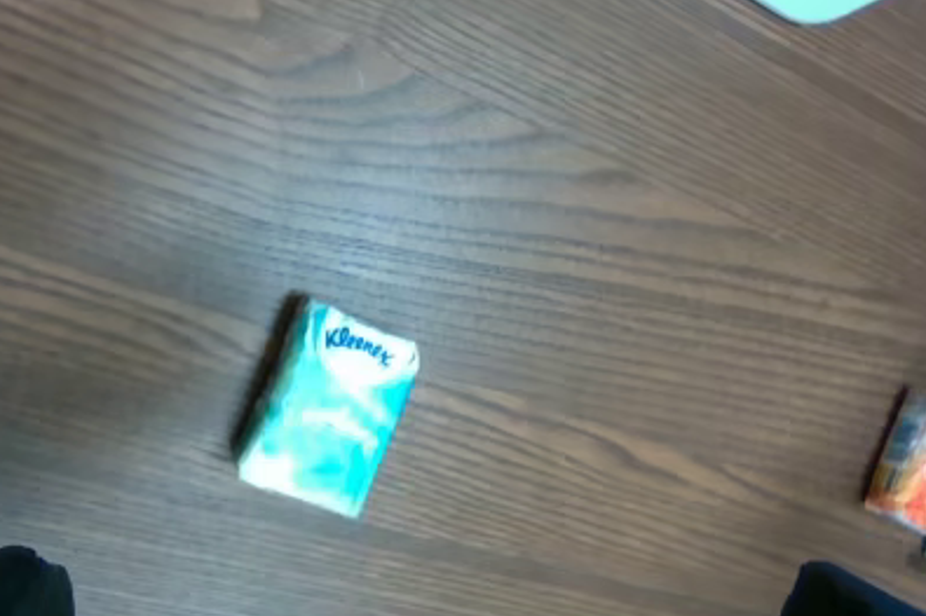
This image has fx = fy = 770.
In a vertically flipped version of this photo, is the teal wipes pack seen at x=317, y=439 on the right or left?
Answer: left
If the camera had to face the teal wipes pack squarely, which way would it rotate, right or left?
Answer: left
